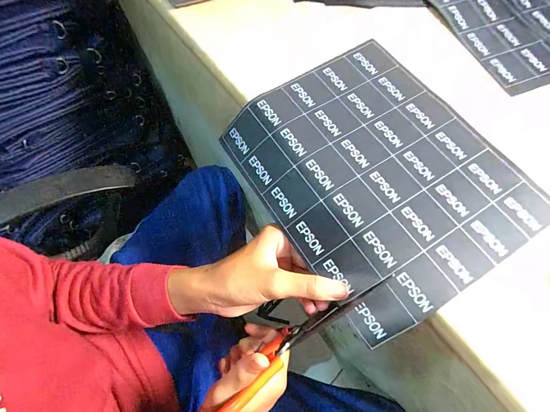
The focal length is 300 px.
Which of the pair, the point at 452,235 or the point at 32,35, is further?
the point at 32,35

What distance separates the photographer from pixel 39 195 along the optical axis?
1.984 ft

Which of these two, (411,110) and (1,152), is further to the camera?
(1,152)

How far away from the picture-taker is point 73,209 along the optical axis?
0.654 m

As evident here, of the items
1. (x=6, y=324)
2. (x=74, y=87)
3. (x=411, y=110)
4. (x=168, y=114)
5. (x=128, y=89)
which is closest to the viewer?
(x=6, y=324)

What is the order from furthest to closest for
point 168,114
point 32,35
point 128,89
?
point 168,114 > point 128,89 > point 32,35

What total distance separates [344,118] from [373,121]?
2.7 centimetres

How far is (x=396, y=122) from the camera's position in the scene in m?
0.300

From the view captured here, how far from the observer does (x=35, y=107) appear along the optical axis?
534 mm

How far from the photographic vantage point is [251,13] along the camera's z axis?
17.31 inches

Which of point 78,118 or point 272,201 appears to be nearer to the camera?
point 272,201

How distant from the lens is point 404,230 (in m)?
0.253

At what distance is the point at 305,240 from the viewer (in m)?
0.264

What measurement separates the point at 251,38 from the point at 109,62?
0.296m

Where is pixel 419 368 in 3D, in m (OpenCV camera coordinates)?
(0.174, 0.197, 0.369)

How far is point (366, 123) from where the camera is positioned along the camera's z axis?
29.7 cm

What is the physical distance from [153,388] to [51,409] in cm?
15.8

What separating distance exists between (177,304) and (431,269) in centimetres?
21.8

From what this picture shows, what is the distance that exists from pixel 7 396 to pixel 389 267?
10.92 inches

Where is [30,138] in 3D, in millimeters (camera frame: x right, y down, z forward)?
(-468, -129, 554)

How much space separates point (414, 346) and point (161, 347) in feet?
1.045

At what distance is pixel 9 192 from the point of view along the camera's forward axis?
0.572 meters

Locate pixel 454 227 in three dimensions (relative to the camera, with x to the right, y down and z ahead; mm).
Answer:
(146, 18, 257)
